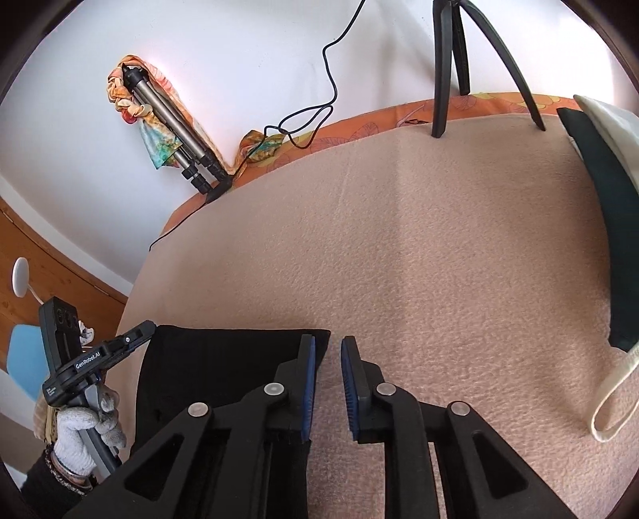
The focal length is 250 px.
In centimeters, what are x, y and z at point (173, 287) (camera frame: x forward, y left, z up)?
(32.9, 23.0, -1.8)

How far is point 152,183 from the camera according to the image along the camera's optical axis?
50.8 centimetres

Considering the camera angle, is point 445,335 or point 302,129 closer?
point 445,335

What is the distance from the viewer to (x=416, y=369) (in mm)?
130

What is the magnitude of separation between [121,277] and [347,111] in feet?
5.603

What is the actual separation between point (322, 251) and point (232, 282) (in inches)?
4.28

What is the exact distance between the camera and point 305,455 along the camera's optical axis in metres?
0.131

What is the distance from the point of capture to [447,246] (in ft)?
0.506

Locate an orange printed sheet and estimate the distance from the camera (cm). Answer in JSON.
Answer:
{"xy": [359, 119], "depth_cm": 31.6}

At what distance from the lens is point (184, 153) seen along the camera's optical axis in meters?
0.355

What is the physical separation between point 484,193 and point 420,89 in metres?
0.249

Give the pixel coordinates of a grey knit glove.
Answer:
[71, 439]

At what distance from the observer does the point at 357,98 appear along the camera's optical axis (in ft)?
1.013

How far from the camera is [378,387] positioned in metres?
0.079

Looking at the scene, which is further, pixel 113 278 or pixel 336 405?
pixel 113 278

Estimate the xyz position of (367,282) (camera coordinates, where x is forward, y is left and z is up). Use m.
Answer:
(0.176, -0.032, -0.005)

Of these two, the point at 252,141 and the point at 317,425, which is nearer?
the point at 317,425

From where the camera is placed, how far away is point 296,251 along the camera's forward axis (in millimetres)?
227

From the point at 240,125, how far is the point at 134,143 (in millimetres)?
293
